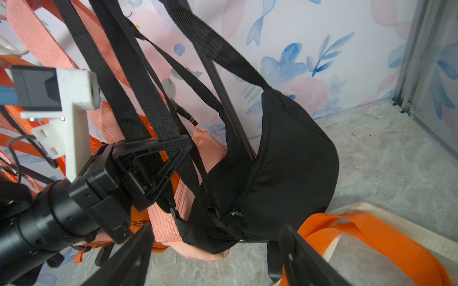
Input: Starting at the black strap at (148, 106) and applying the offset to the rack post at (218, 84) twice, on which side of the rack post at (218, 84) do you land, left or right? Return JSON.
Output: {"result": "right"}
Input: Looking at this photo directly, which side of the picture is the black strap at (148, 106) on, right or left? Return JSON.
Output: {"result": "left"}
